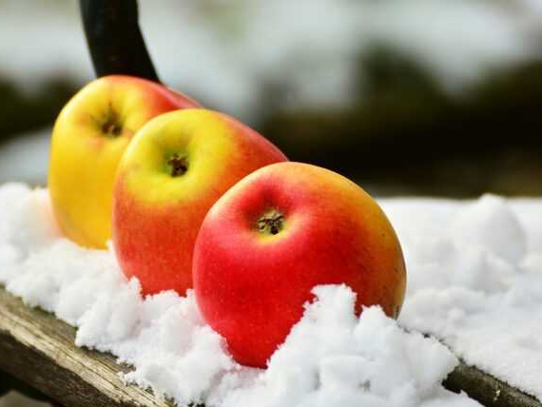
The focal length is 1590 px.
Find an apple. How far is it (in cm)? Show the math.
Position in the image: (290, 255)
Edges: (197, 295), (383, 215)
Apparent size = sqrt((383 - 197)**2 + (295 - 215)**2) = 202 px
True size ~ 7.1 cm
Depth = focal length * true size / apparent size = 1590 * 7.1 / 202 = 55.9 cm
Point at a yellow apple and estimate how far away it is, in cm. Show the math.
Position in the image: (177, 189)
Edges: (125, 275), (224, 115)
Apparent size = sqrt((224 - 125)**2 + (275 - 115)**2) = 188 px
True size ~ 7.1 cm
Depth = focal length * true size / apparent size = 1590 * 7.1 / 188 = 60.0 cm
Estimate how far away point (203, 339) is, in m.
0.560
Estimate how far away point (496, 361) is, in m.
0.567
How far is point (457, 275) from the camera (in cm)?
63.9
